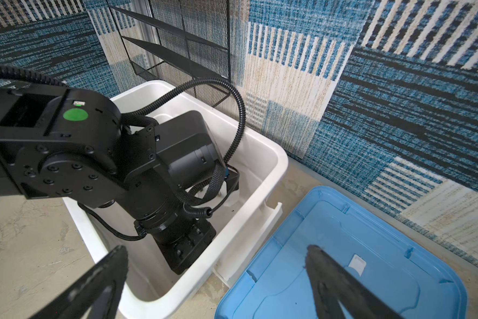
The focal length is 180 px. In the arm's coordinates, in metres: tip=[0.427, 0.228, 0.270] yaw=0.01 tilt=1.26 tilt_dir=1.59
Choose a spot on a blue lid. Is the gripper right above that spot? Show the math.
Blue lid: pixel (384, 278)
Where the gripper would land: (217, 318)
Error right in the image ≈ 0.270 m
Error up in the image ≈ 0.043 m
Image right, in the arm's axes = (cos(yaw), sin(yaw)) = (cos(0.01), sin(0.01)) = (1.000, 0.010)
Image up, in the arm's axes = (-sin(yaw), cos(yaw)) = (-0.010, 1.000)
Move = error right × image right + error up × image up = 0.270 × (1.000, 0.010) + 0.043 × (-0.010, 1.000) = (0.270, 0.046) m
Goal = tip + move = (0.427, 0.228) + (0.270, 0.046) = (0.697, 0.274) m
Length of the move = √(0.270² + 0.046²) = 0.274 m
Lined up (within 0.02 m)? 0.274 ≥ 0.02, so no
